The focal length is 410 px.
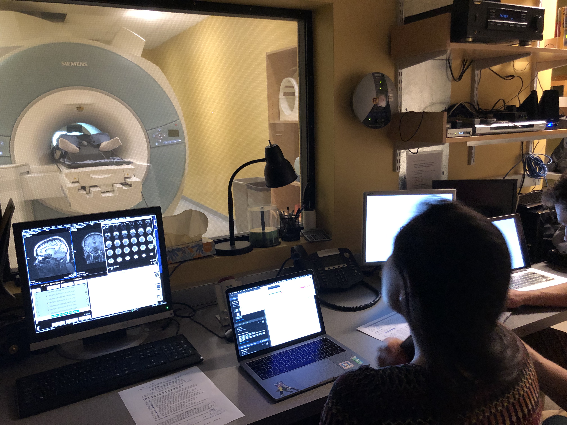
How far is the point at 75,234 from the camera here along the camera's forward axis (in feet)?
4.32

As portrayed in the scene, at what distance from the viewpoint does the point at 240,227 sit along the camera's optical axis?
2.01 metres

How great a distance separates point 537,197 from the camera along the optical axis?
7.71ft

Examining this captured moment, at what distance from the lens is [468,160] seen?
2.44 metres

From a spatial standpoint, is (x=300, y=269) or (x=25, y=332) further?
(x=300, y=269)

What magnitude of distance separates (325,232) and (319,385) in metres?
0.99

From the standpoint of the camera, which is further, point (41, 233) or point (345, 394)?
point (41, 233)

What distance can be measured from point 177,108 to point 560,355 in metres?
2.26

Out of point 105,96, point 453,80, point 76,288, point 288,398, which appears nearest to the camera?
point 288,398

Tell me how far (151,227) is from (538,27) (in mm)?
1925

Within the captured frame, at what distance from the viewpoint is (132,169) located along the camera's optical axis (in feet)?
5.62

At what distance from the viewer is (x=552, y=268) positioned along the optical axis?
203 cm

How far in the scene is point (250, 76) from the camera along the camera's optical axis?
1.92m

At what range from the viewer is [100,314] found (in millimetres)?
1359

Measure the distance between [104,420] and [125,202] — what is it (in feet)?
2.92

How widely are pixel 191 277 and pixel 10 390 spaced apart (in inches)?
28.2

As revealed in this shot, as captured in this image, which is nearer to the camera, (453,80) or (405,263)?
(405,263)

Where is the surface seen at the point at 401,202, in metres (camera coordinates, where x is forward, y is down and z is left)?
(1.89, -0.05, -0.54)

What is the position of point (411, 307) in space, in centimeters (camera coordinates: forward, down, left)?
(83, 19, -26)

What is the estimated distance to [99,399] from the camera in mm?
1140

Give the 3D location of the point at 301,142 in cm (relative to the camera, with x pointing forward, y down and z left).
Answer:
(209, -36, -9)

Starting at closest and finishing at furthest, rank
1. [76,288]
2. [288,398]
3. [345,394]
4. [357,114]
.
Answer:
[345,394], [288,398], [76,288], [357,114]

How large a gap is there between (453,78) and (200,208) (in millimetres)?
1557
